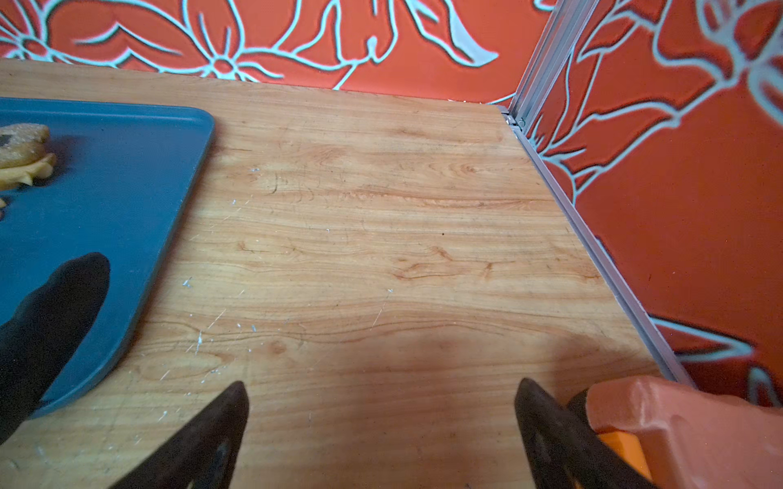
Would you say the blue tray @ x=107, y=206 is left or right of the gripper?
[A] left
[B] right
[A]
In the gripper's camera frame: up or down to point at the blue tray?
[A] up
[B] down
[A]
How much approach distance remains between the fingertips and the blue tray?
[A] 13.7 cm
[B] 9.2 cm
[A]
